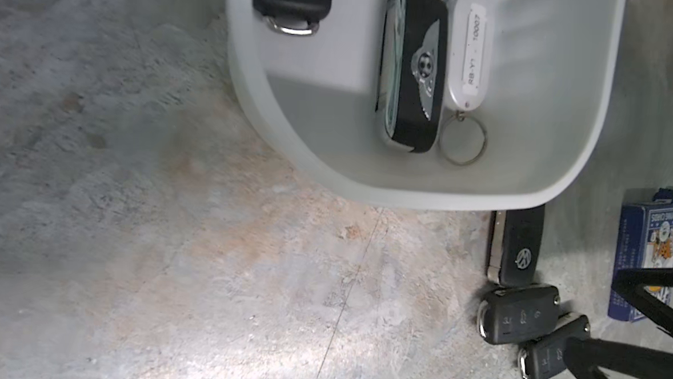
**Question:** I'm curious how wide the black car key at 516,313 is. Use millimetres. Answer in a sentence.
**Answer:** The breadth of the black car key at 516,313 is about 33 millimetres.

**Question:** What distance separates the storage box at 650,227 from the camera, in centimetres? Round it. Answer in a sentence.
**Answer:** Along the camera's viewing axis, the storage box at 650,227 is 30 centimetres out.

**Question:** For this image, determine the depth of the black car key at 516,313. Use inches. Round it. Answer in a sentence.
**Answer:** The black car key at 516,313 has a depth from the camera of 9 inches.

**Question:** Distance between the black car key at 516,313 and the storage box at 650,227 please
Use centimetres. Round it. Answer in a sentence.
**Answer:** The Euclidean distance from the black car key at 516,313 to the storage box at 650,227 measures 15 centimetres.

